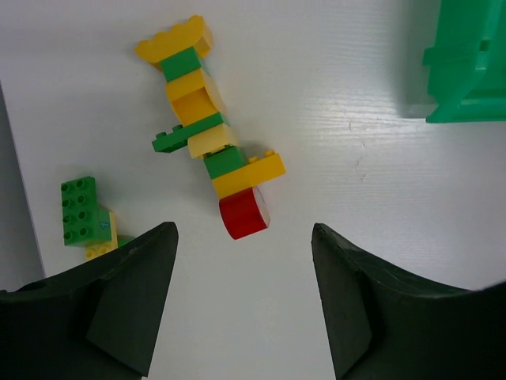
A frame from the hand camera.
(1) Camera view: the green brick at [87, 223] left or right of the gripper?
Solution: left
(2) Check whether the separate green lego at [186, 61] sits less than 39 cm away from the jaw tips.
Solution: Yep
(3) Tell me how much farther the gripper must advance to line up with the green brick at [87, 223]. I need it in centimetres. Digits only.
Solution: 8.0
